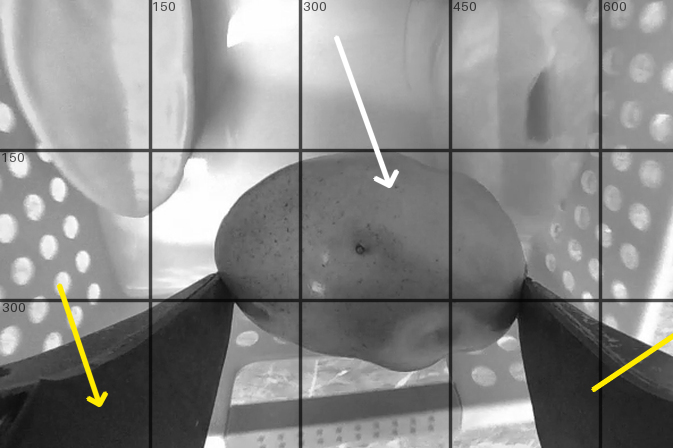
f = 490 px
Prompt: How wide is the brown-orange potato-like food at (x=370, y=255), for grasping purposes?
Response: around 54 millimeters

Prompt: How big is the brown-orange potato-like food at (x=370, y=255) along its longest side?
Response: around 81 millimeters

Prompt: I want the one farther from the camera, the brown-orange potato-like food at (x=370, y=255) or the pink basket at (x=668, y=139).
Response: the pink basket

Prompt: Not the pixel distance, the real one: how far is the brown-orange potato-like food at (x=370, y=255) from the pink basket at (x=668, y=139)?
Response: around 98 millimeters

